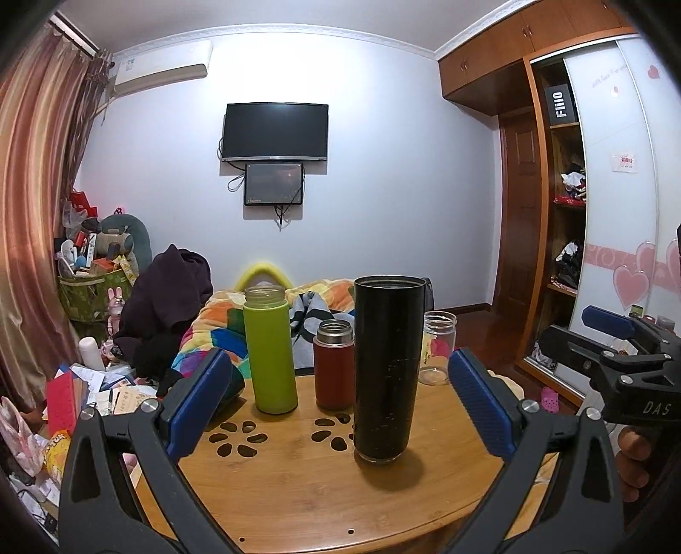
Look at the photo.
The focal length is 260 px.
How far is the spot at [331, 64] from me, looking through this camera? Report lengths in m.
1.56 m.

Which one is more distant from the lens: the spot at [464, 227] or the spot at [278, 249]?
The spot at [464, 227].

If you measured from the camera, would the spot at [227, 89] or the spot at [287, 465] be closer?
The spot at [287, 465].

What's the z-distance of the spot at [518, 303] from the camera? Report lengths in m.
2.03 m.

